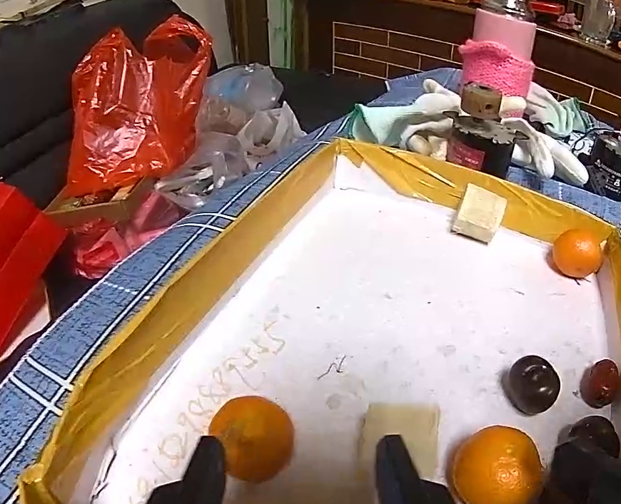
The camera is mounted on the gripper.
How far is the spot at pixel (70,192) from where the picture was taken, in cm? Approximately 73.1 centimetres.
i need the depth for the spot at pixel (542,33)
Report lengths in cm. About 92.5 centimetres.
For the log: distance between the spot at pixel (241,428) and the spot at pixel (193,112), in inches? I get 27.0 inches.
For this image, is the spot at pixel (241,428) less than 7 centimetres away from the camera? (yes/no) No
